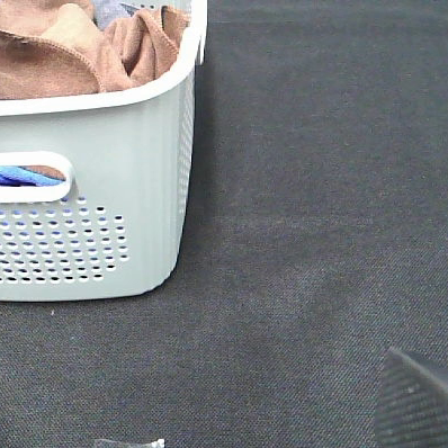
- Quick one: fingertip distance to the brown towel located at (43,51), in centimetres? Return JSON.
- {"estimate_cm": 38.7}
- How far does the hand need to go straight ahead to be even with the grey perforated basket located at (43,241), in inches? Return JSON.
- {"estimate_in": 9.4}
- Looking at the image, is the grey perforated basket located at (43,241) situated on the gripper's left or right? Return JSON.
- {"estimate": "left"}
